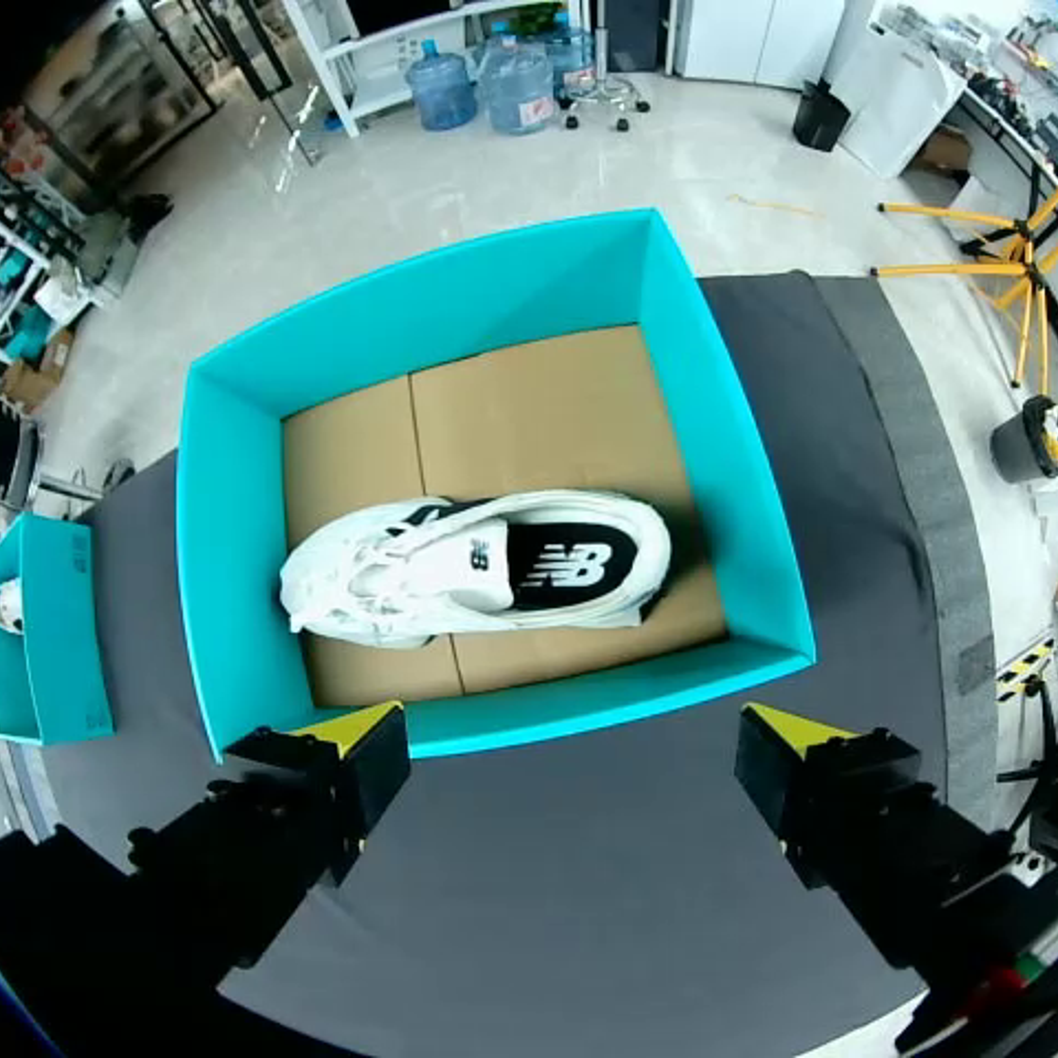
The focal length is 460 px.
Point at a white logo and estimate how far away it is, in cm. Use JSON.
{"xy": [576, 567], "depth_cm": 30.6}
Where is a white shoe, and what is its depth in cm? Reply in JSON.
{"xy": [395, 574], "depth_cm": 27.1}
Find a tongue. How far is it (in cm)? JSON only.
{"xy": [463, 567], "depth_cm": 26.3}
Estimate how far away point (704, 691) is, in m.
0.21
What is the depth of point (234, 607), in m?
0.28
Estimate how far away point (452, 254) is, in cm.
25.0
